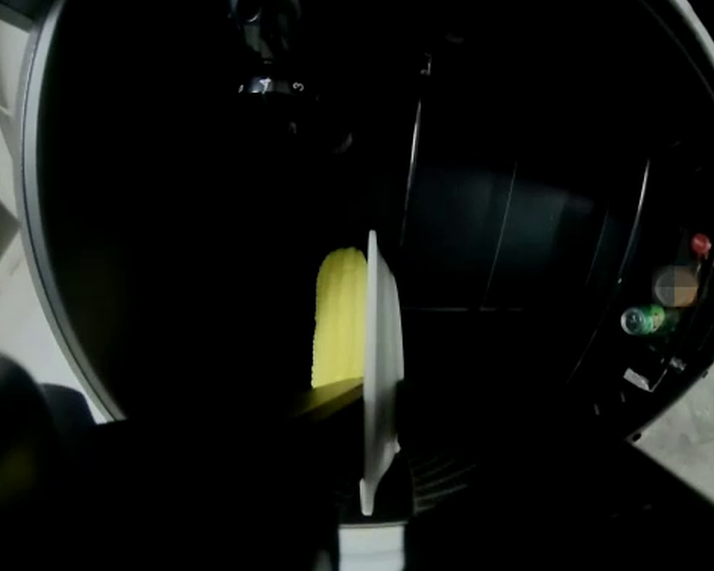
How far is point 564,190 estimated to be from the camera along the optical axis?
0.942 ft

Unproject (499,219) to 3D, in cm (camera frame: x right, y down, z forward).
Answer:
(23.3, -10.9, 32.3)

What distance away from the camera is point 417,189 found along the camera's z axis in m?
0.312

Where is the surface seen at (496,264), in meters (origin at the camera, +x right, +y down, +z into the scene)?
(0.243, -0.034, 0.355)

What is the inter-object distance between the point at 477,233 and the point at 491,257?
5.4 cm

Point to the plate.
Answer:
(383, 365)

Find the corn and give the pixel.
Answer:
[342,316]

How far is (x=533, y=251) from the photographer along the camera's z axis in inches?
13.38

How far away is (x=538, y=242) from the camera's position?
332 mm

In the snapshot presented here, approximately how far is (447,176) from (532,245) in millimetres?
208

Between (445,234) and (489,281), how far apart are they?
12.8 centimetres

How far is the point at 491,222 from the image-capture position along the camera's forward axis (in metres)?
0.326

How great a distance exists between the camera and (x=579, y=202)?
0.287m

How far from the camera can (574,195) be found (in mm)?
284

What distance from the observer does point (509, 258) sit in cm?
34.9
